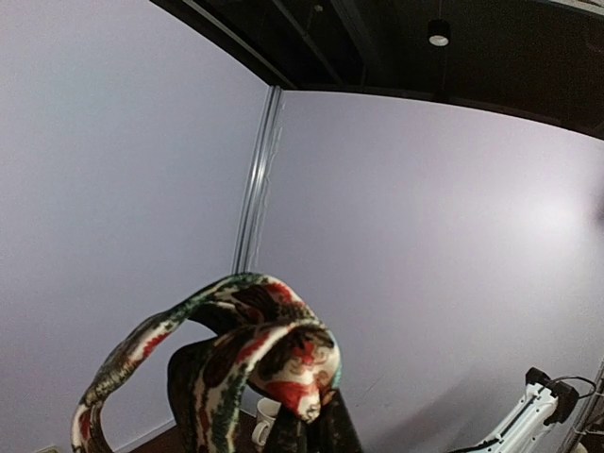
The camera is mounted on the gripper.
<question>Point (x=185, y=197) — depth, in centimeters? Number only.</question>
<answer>66.0</answer>
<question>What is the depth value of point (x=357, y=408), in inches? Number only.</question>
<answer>30.1</answer>
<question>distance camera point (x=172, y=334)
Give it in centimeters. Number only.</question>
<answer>68.3</answer>
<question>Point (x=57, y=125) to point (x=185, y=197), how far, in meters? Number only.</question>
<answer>0.332</answer>
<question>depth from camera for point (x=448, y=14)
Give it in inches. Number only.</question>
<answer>85.9</answer>
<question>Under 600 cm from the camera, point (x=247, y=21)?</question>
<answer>Yes.</answer>
